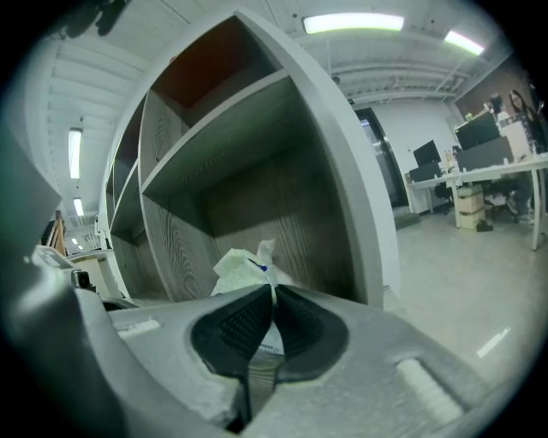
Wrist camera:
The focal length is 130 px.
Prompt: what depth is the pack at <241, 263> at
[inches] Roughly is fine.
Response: 5 in from the camera.

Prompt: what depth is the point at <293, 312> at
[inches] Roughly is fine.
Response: 3 in from the camera.

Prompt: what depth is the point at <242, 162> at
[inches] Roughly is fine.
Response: 7 in from the camera.

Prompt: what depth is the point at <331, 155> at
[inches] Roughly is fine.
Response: 3 in from the camera.

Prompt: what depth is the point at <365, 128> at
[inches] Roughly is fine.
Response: 85 in from the camera.

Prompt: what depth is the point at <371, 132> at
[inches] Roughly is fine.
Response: 83 in from the camera.

